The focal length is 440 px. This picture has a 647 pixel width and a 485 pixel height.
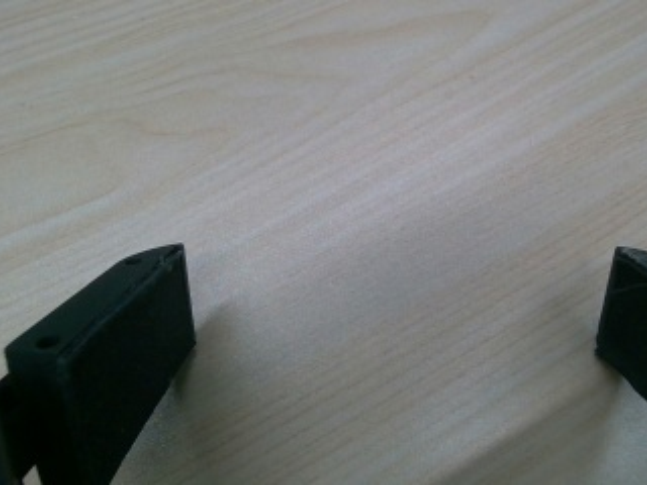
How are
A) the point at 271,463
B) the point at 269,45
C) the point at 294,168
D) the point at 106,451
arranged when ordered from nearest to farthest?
the point at 106,451
the point at 271,463
the point at 294,168
the point at 269,45

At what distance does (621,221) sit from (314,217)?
7.8cm

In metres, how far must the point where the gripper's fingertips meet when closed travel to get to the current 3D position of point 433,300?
0.015

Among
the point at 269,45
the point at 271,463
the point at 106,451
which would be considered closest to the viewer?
the point at 106,451

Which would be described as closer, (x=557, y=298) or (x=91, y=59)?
(x=557, y=298)

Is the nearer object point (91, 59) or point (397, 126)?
point (397, 126)

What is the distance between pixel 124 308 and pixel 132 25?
123 mm

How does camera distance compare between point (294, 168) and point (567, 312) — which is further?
point (294, 168)

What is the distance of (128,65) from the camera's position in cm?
14.4

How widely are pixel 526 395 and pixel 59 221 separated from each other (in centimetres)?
12.1

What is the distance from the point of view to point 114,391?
6.7cm

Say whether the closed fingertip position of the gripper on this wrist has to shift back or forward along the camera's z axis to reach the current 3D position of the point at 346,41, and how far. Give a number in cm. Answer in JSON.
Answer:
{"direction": "forward", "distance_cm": 2.9}

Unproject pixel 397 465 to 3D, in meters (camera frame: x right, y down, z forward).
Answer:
(0.015, 0.044, 0.086)

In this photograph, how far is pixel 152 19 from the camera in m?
0.153

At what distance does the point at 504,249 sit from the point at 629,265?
0.105ft

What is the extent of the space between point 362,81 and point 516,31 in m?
0.055

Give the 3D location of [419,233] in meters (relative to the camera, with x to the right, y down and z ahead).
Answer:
(0.024, -0.002, 0.109)

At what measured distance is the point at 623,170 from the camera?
0.112 meters

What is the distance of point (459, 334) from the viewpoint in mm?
96

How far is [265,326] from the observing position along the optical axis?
10.1cm

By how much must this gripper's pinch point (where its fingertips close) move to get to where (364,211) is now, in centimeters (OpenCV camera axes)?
(-0.7, -1.6, 0.0)

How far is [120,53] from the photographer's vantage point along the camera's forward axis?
5.77 inches

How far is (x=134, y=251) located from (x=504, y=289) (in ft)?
0.297

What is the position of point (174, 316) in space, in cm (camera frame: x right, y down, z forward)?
(-2.7, 1.4, 8.3)

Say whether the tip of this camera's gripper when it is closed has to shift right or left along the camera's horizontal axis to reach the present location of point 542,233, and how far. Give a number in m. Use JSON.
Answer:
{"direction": "right", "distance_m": 0.037}

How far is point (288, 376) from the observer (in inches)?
3.76

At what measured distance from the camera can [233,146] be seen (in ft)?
0.411
